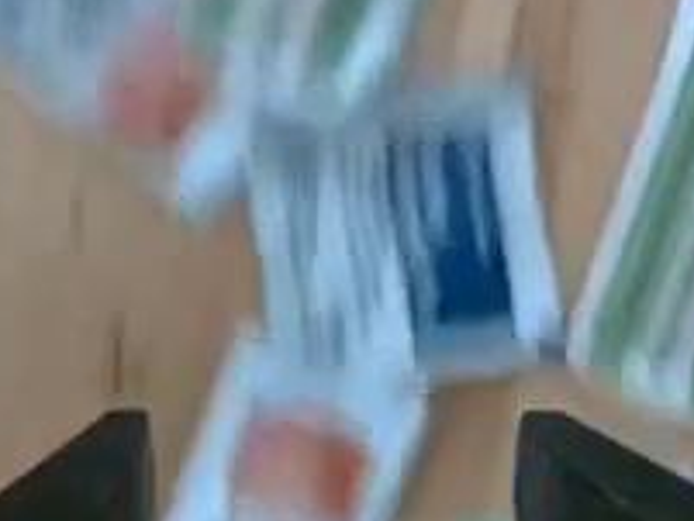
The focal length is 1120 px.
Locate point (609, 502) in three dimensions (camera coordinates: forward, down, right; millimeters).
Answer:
(85, 18, 19)

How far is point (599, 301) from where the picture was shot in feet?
0.68

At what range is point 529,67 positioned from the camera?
20.5 centimetres

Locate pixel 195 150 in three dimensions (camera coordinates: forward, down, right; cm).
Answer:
(18.9, -1.9, -2.6)

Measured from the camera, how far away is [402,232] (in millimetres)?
197

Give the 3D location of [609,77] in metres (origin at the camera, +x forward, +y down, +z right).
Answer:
(0.209, -0.033, 0.047)

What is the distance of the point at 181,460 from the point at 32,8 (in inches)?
3.14

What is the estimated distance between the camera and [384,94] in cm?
19.7

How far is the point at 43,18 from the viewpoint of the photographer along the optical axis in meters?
0.18

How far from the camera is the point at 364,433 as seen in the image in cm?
19.4

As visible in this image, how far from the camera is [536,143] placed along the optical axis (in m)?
0.20

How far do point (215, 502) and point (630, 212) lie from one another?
91 millimetres

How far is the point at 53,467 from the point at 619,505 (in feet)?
0.14

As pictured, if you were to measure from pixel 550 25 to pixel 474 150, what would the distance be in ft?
0.09

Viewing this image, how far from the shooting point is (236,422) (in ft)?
0.62

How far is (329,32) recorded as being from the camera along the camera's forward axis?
19.5cm

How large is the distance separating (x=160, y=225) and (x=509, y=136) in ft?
0.21
